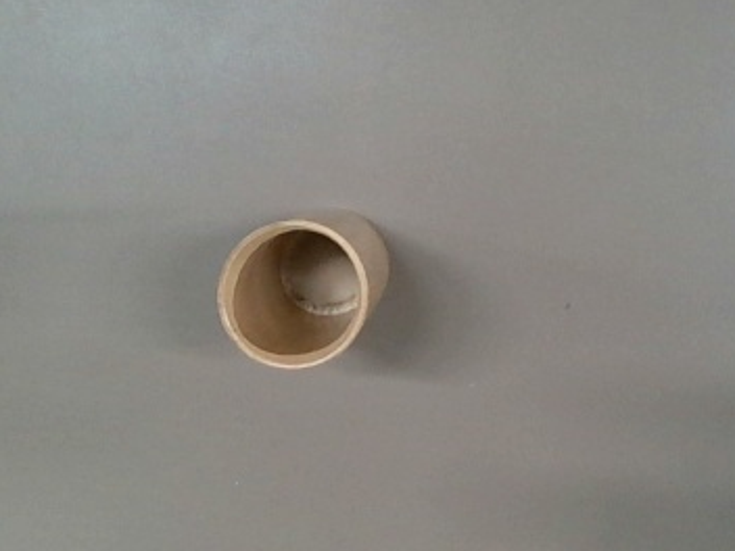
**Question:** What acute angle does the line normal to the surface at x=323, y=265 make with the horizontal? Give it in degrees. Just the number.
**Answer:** 87

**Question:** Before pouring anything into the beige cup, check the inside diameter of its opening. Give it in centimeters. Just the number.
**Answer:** 7.4

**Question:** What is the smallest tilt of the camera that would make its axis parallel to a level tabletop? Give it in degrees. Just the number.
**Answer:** 80

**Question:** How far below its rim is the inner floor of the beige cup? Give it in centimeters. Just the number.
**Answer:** 11.5

